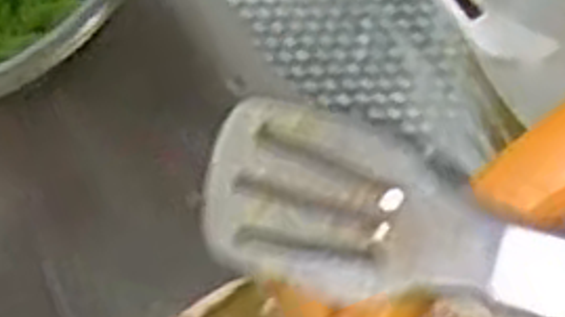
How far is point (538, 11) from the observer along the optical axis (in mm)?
540

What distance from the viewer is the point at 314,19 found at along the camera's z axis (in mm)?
767

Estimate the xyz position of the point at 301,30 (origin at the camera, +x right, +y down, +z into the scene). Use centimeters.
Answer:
(1.0, -7.1, 76.4)

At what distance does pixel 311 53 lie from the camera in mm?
757

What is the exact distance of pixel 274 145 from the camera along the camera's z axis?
13.01 inches

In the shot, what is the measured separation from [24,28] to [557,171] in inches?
17.79

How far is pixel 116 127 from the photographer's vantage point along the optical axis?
2.705ft

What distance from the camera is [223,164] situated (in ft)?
1.103

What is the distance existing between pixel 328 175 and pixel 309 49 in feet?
1.438

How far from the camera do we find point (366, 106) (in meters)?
0.744

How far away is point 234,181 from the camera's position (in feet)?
1.102

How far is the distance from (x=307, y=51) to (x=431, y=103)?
0.246 feet

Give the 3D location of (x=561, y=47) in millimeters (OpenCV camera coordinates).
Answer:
(108, -43, 537)

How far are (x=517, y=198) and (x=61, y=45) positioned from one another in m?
0.407

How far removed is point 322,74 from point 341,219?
16.99 inches

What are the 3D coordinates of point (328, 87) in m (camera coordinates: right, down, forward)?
(0.025, -0.039, 0.749)

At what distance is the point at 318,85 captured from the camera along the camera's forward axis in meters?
0.751
